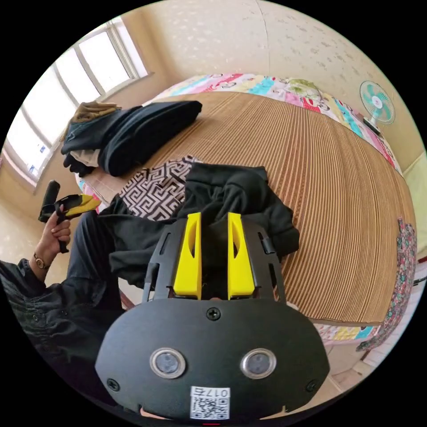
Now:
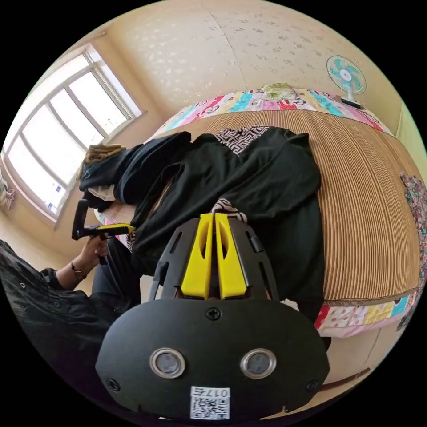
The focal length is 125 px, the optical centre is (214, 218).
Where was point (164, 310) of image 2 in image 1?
on the gripper
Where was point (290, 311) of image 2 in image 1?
on the gripper
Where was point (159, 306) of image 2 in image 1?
on the gripper
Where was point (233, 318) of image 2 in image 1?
on the gripper
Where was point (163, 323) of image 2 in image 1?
on the gripper
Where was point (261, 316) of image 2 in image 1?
on the gripper
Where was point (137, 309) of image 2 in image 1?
on the gripper
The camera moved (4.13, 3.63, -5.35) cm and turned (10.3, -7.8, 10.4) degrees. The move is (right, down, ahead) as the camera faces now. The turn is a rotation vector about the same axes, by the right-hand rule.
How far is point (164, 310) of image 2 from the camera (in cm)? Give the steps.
Match in image 1: it moves with the camera, so can't triangulate
Depth ≈ 4.4 cm
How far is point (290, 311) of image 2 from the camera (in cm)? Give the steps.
Match in image 1: it moves with the camera, so can't triangulate
Depth ≈ 4.2 cm
